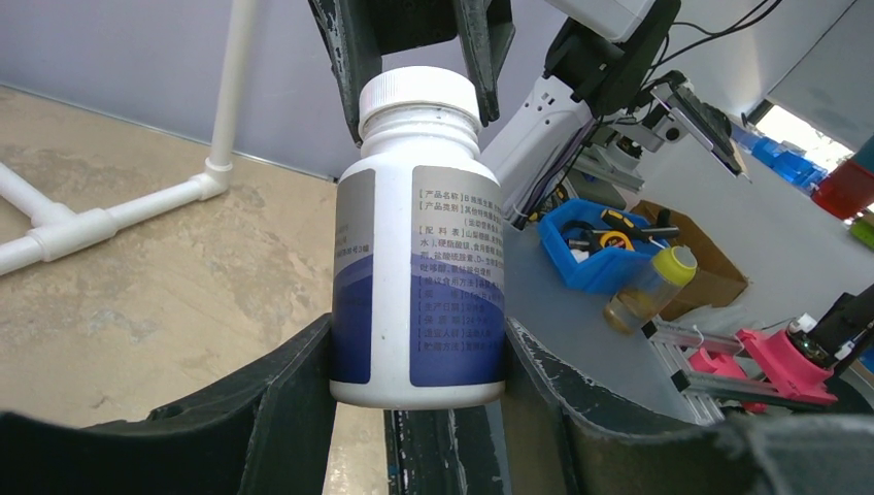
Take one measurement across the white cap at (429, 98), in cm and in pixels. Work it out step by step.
Real size ≈ 3.5 cm
Opposite edges: (359, 99), (476, 98)
Size in the image = √((476 - 359)² + (99 - 98)²) = 117 px
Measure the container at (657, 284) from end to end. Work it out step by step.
Real size ≈ 18.2 cm
Opposite edges: (613, 327), (691, 249)
Size in the image = √((691 - 613)² + (327 - 249)²) = 110 px
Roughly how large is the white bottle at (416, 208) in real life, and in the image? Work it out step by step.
Real size ≈ 9.2 cm
Opposite edges: (416, 67), (416, 408)
Size in the image = 408 - 67 = 341 px
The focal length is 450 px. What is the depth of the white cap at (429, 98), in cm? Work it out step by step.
Depth = focal length · real size / size in the image = 450 · 3.5 / 117 = 13.5 cm
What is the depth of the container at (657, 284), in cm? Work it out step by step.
Depth = focal length · real size / size in the image = 450 · 18.2 / 110 = 74.5 cm
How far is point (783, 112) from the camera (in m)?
2.407
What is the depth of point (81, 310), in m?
0.420
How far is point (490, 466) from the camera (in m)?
0.481
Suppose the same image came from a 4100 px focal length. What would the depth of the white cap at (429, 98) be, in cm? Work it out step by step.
Depth = focal length · real size / size in the image = 4100 · 3.5 / 117 = 122.6 cm
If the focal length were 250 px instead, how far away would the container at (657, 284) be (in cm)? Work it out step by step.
Depth = focal length · real size / size in the image = 250 · 18.2 / 110 = 41.4 cm
